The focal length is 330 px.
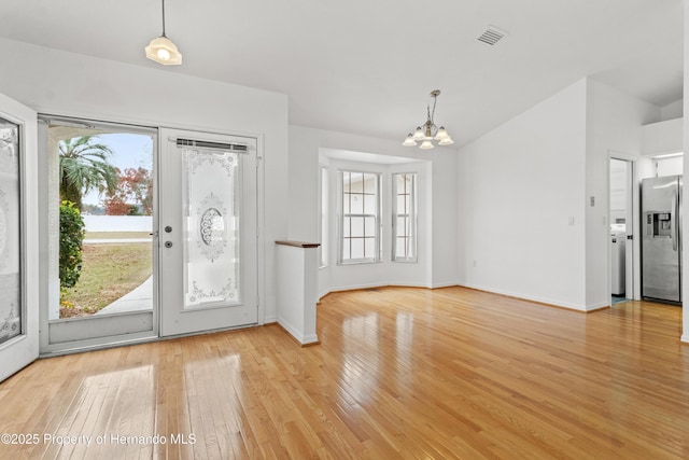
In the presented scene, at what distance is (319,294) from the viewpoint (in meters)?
5.28

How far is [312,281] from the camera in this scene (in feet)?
11.0

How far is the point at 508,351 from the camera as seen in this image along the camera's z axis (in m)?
3.12

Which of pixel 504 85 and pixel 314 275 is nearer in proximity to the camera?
pixel 314 275

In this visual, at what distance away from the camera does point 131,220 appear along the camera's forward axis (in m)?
3.51

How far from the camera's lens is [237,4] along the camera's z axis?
2.77 m

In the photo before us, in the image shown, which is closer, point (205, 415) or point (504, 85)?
point (205, 415)

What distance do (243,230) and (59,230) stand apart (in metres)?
1.69

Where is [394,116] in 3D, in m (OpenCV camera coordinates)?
(0.75, -1.70, 4.99)

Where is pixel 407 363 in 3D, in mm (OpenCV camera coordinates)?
(541, 1146, 2850)

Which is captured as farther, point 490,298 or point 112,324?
point 490,298

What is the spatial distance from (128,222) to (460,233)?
539cm

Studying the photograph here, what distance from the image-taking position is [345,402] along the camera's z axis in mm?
2223

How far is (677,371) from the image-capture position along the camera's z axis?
2.68 metres

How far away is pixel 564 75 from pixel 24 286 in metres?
6.36

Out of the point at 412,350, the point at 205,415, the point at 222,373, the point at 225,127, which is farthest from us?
the point at 225,127

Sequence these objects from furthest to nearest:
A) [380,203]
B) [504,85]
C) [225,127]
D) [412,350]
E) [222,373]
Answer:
[380,203], [504,85], [225,127], [412,350], [222,373]

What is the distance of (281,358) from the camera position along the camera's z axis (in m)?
2.97

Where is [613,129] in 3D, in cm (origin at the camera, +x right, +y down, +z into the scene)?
(392, -146, 484)

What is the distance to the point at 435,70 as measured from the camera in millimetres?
3982

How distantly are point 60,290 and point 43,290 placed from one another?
185 mm

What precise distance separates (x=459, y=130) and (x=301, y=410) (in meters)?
5.07

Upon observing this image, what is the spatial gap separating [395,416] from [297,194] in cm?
352
